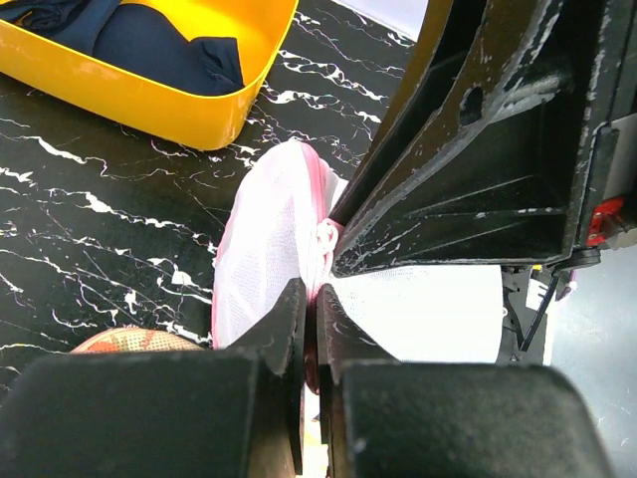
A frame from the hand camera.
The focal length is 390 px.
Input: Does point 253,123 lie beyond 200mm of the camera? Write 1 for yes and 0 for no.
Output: 1
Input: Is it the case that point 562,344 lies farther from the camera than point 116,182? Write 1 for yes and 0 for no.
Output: 1
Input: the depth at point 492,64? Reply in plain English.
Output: Point 492,64 appears at a camera distance of 83mm.
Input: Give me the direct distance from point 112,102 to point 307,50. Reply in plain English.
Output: From point 112,102 to point 307,50 it is 252mm.
